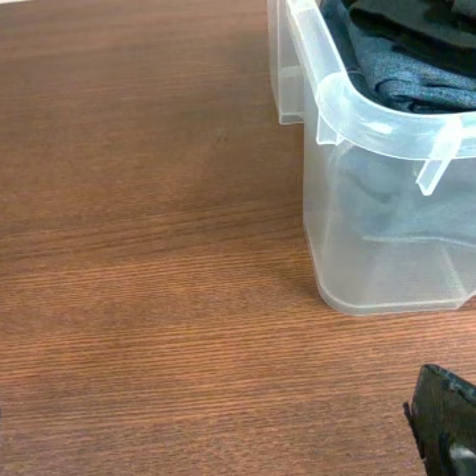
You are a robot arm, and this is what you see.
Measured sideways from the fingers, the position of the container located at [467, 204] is 101 mm right.
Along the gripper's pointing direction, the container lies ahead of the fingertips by 85 mm.
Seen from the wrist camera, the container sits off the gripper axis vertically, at 11 mm up.
